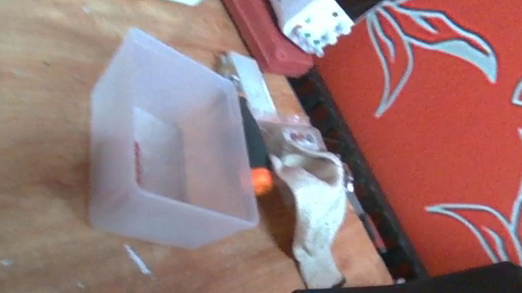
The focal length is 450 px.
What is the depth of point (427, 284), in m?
0.144
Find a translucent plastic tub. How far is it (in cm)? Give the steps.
Location: (169, 168)
Endpoints: (174, 50), (174, 245)
Apparent size = 245 − 50 = 195 px
True size ≈ 15.5 cm
Depth = focal length × true size / apparent size = 450 × 15.5 / 195 = 35.8 cm
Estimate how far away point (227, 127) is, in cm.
38.0
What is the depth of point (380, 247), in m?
0.655
